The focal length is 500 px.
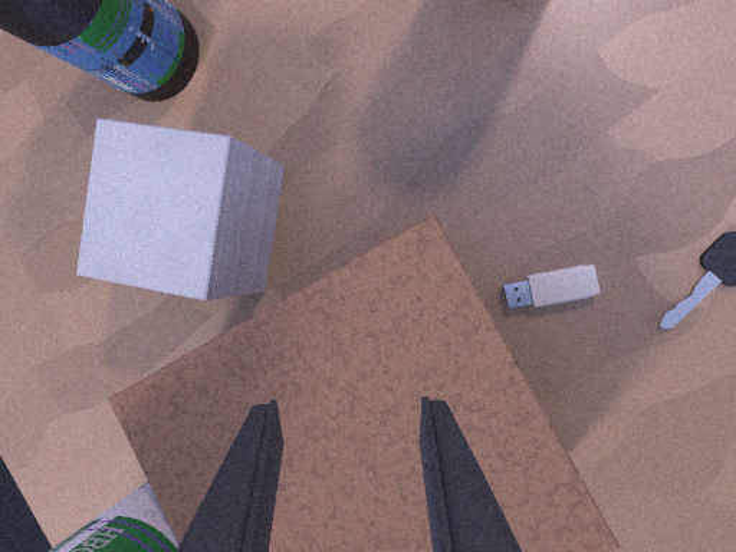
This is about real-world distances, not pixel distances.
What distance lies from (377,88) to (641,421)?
212 mm

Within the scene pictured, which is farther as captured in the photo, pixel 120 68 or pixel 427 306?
pixel 120 68

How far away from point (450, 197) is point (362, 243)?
0.051 m

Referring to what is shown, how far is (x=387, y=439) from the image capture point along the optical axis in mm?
179

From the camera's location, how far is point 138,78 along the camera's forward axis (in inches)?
9.87

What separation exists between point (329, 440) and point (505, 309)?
0.115m

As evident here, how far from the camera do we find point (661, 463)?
9.37 inches

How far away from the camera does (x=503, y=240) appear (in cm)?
24.9

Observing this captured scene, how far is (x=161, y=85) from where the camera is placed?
265mm

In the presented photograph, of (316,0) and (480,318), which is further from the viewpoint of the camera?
(316,0)

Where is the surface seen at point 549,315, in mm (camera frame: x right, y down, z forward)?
(90, 20, 246)

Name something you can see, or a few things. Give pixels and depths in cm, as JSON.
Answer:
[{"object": "box", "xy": [364, 410], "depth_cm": 18.0}, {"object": "key", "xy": [713, 275], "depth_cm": 22.9}, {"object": "plug", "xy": [554, 286], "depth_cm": 23.7}]

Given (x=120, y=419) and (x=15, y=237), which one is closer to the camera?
(x=120, y=419)

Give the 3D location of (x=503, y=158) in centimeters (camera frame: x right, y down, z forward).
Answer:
(6.8, -5.8, 24.7)

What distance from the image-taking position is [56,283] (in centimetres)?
29.7

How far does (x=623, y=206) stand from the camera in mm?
238

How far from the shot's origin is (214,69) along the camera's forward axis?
0.275 meters

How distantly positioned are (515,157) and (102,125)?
0.191m
